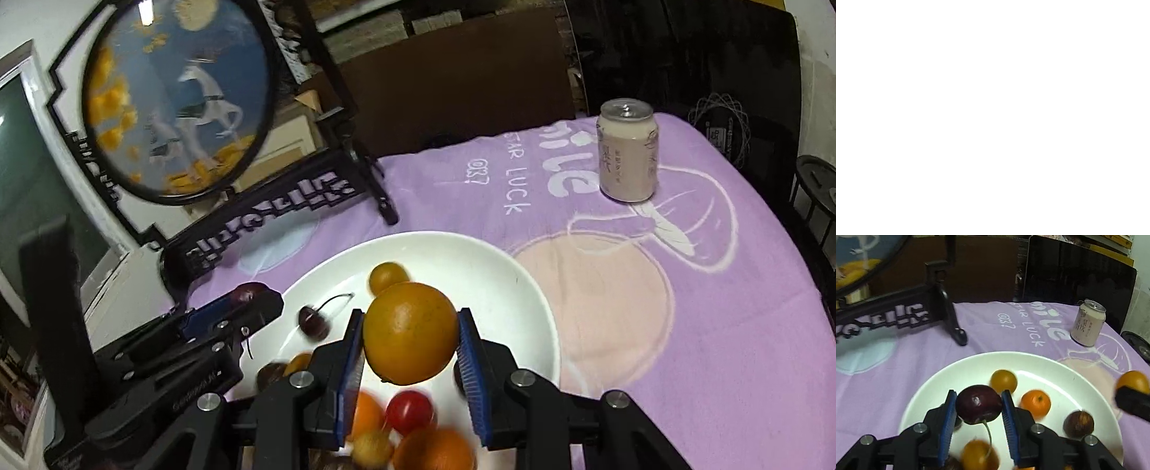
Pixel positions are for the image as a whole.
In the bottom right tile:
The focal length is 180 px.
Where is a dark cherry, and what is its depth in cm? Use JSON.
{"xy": [978, 407], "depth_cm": 10.4}
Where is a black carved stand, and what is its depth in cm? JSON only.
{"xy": [857, 315], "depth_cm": 24.3}
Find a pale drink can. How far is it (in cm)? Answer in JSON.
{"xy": [1087, 324], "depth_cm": 32.0}
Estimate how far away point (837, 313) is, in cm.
21.7
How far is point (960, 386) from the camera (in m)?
0.23
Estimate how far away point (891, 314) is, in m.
0.30
